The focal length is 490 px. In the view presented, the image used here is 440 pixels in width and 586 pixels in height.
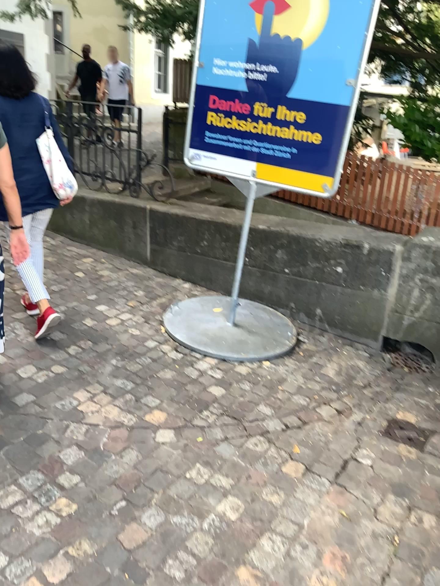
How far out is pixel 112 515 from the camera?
1.80 metres

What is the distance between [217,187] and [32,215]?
7.35 feet

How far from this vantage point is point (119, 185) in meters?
4.54

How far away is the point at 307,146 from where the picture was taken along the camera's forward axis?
2.86 m

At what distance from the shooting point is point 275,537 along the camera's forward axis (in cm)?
177

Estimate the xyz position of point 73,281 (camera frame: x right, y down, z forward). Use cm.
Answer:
(-114, -4, 382)

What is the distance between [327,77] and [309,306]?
64.1 inches

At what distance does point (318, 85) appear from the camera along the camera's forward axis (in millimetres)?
2732

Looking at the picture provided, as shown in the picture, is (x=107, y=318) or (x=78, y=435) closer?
(x=78, y=435)

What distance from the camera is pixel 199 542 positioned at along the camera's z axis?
1.72 m

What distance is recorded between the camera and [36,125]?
2.80m

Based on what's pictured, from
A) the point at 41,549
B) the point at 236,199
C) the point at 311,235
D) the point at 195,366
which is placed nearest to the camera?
the point at 41,549

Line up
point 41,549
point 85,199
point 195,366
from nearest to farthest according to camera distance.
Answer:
point 41,549 → point 195,366 → point 85,199

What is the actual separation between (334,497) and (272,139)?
2.00 metres

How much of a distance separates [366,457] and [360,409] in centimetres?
42

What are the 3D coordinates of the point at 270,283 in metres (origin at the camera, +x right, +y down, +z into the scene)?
(0.40, -0.02, 3.79)

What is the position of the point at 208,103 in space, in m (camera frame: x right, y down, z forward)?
(-0.07, -1.17, 3.12)

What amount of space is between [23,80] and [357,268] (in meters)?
2.40

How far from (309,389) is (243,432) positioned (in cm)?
61

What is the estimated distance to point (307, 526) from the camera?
1825mm

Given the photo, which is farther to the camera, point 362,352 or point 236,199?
point 236,199

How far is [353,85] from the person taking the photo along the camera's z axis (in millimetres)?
2660
